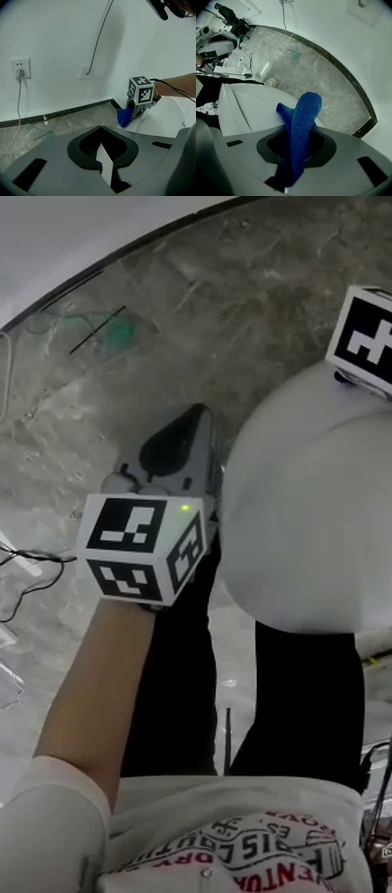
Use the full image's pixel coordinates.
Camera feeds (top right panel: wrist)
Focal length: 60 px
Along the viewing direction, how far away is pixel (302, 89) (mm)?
460 millimeters

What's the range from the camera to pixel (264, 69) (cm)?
59.4 centimeters

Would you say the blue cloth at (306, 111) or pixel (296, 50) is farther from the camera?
pixel (296, 50)

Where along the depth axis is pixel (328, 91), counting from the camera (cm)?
38.8 centimeters

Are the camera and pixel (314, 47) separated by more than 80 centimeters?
no

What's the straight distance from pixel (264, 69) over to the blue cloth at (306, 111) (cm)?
71.3 centimeters

